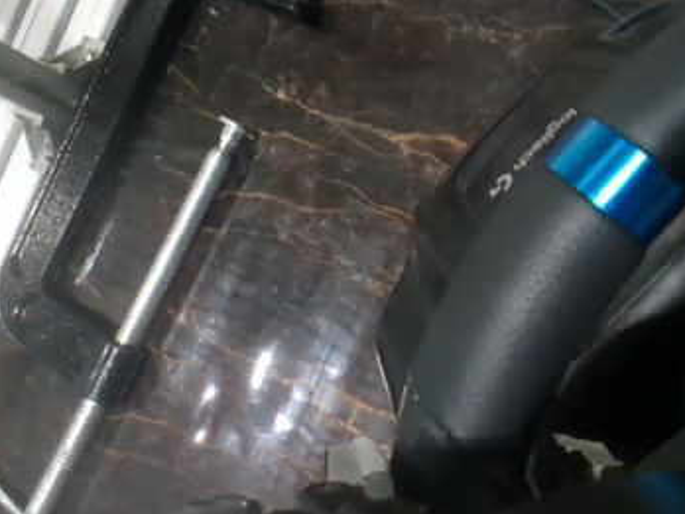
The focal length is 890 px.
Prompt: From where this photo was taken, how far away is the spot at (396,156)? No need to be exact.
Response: Roughly 19 inches.

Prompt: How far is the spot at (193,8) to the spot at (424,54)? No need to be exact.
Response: Roughly 7 inches.

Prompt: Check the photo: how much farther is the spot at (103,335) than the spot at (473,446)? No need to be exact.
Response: Roughly 14 inches.

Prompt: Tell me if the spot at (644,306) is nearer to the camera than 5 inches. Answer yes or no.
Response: No.

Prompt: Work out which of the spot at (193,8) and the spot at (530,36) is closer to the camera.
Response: The spot at (530,36).

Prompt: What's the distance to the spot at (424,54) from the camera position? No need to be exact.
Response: Roughly 20 inches.

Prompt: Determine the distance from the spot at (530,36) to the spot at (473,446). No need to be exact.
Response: Roughly 13 inches.

